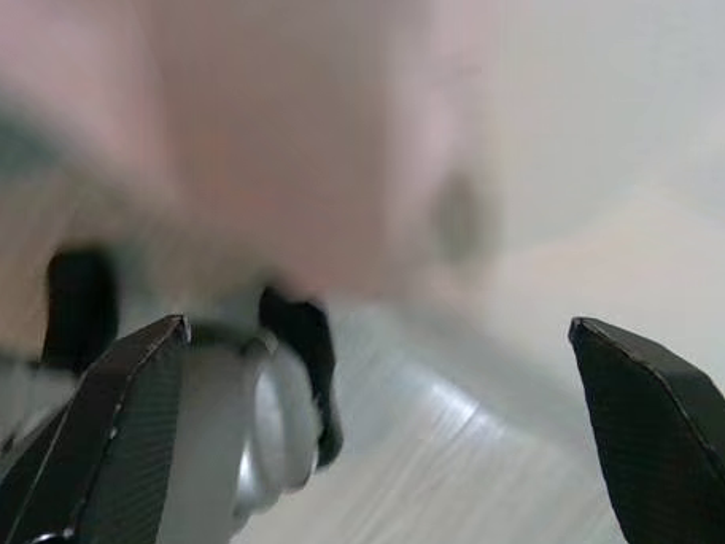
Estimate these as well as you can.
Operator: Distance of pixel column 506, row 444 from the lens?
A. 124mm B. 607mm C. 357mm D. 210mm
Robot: B.
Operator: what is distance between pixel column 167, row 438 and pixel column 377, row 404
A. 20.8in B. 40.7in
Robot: A.
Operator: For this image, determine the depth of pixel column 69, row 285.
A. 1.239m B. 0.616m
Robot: B.
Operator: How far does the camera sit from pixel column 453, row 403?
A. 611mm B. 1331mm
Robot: A.
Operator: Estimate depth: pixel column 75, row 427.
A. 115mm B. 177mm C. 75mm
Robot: C.
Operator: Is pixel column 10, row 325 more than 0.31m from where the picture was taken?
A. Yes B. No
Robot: A.
